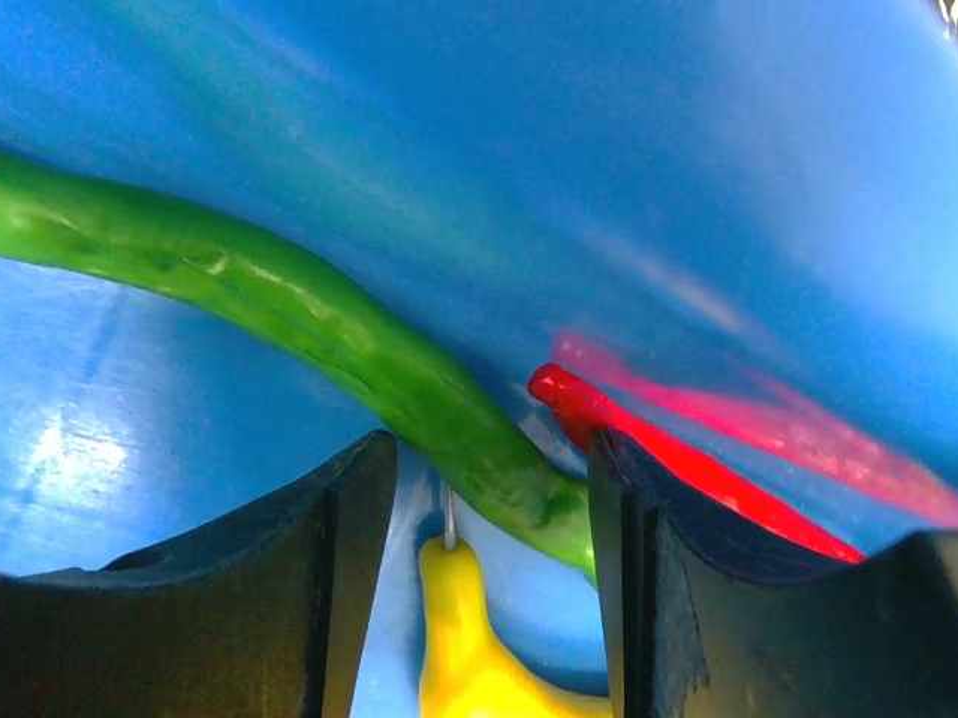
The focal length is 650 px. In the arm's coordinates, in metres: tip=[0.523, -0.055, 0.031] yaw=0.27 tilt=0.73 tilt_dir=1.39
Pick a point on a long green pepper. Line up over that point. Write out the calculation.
Long green pepper: at (27, 213)
Where the gripper would land: (488, 440)
Error right in the picture ≈ -0.081 m
Error up in the picture ≈ 0.051 m
Picture right, in the arm's axes = (cos(yaw), sin(yaw)) = (cos(0.27), sin(0.27)) = (0.964, 0.267)
Picture up, in the arm's axes = (-sin(yaw), cos(yaw)) = (-0.267, 0.964)
Move = error right · picture right + error up · picture up = -0.081 · (0.964, 0.267) + 0.051 · (-0.267, 0.964) = (-0.092, 0.028) m
Goal = tip + move = (0.523, -0.055) + (-0.092, 0.028) = (0.431, -0.027) m
Distance to move = √((-0.092)² + 0.028²) = 0.096 m
Lined up already (within 0.02 m)? 0.096 ≥ 0.02, so no
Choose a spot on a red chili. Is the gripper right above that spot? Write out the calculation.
Red chili: at (583, 410)
Where the gripper would land: (488, 440)
Error right in the picture ≈ 0.026 m
Error up in the picture ≈ 0.003 m
Picture right, in the arm's axes = (cos(yaw), sin(yaw)) = (cos(0.27), sin(0.27)) = (0.964, 0.267)
Picture up, in the arm's axes = (-sin(yaw), cos(yaw)) = (-0.267, 0.964)
Move = error right · picture right + error up · picture up = 0.026 · (0.964, 0.267) + 0.003 · (-0.267, 0.964) = (0.024, 0.010) m
Goal = tip + move = (0.523, -0.055) + (0.024, 0.010) = (0.547, -0.045) m
Distance to move = √(0.024² + 0.010²) = 0.026 m
Lined up (within 0.02 m)? 0.026 ≥ 0.02, so no
